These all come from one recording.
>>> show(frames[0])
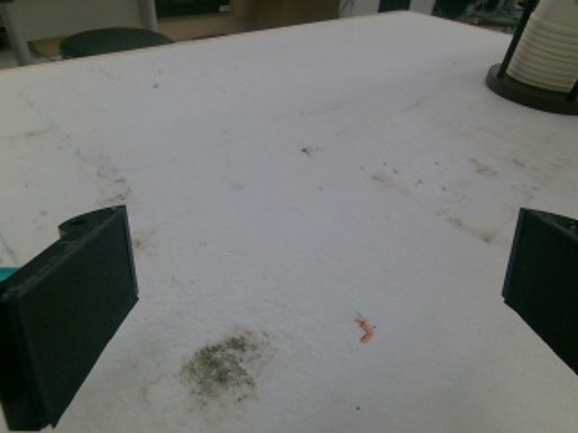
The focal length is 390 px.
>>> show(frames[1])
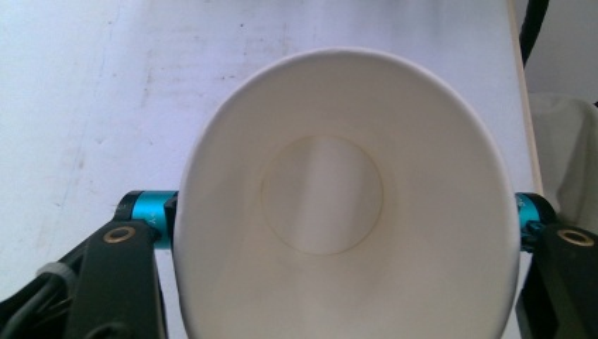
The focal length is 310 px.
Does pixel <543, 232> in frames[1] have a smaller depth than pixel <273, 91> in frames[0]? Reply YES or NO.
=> YES.
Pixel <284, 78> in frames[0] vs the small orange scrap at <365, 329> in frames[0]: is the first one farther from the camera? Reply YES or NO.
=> YES.
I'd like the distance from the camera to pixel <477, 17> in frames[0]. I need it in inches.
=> Approximately 134.2 inches.
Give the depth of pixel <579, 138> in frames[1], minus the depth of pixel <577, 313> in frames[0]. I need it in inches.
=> 10.3 inches.
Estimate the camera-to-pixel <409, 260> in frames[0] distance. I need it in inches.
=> Approximately 7.3 inches.
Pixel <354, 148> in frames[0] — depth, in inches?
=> Approximately 10.5 inches.
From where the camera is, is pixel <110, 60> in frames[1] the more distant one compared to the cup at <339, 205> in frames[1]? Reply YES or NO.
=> YES.
